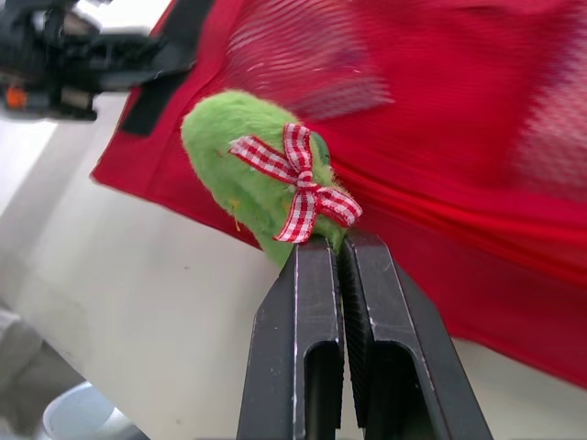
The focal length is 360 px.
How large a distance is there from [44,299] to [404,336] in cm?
29.1

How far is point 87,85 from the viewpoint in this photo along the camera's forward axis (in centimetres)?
20.8

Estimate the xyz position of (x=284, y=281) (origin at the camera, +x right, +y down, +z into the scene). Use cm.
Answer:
(-0.2, 1.2, 7.0)

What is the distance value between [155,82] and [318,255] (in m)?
0.174

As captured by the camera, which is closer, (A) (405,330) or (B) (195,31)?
(A) (405,330)

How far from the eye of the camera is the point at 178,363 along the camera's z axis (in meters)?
0.193

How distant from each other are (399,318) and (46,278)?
0.972 ft

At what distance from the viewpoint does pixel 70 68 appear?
0.200 m

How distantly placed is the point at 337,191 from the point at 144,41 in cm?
16.4

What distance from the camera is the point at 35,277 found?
277 mm

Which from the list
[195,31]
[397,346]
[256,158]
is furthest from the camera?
[195,31]

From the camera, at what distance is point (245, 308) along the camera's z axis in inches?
7.36

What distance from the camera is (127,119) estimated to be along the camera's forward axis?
205 mm

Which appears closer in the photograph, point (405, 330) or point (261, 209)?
point (405, 330)

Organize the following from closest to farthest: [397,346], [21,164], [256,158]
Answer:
[397,346], [256,158], [21,164]

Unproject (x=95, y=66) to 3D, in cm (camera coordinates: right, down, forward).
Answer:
(-11.0, -8.7, 19.7)

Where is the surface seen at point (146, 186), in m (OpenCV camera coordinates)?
(-0.080, -0.019, 0.194)

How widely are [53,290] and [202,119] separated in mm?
229

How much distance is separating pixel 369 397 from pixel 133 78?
204 mm

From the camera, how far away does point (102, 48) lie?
0.195m

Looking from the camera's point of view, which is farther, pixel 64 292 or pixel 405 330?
pixel 64 292

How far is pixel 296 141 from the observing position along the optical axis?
0.096 metres

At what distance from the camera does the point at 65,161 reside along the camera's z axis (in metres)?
0.317
